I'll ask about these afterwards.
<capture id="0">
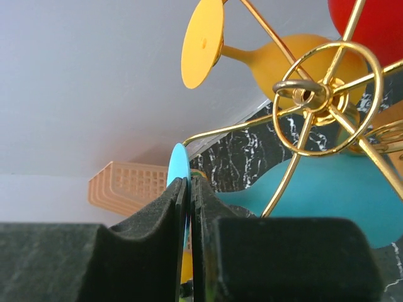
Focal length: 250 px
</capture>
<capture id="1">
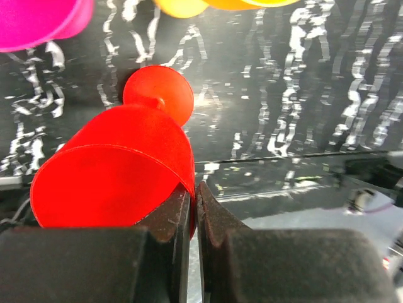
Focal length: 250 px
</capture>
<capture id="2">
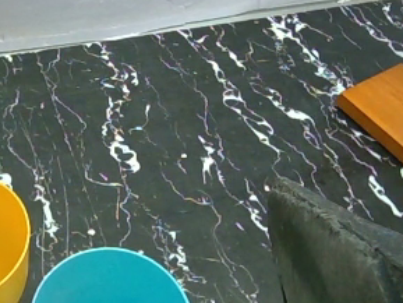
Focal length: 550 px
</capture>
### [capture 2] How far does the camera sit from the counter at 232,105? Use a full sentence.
From the lens, the counter at 232,105 is about 64.9 cm away.

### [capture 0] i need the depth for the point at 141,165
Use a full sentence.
The point at 141,165 sits 69.2 cm from the camera.

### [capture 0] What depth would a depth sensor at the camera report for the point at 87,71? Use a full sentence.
Judging by eye, the point at 87,71 is 48.6 cm from the camera.

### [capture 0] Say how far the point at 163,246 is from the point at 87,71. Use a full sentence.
Measured in 3D, the distance from the point at 163,246 to the point at 87,71 is 50.6 cm.

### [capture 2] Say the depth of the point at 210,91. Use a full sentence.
The point at 210,91 has a depth from the camera of 65.5 cm.

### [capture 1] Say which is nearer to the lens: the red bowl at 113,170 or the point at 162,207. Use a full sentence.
Checking the red bowl at 113,170 against the point at 162,207, the one with less depth is the point at 162,207.

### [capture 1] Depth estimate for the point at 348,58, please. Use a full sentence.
Looking through the camera, the point at 348,58 is about 37.7 cm away.

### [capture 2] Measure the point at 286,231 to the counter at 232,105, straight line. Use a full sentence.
A string stretched from the point at 286,231 to the counter at 232,105 would measure 51.6 cm.

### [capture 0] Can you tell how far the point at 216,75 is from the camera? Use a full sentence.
The depth at the point at 216,75 is 53.0 cm.

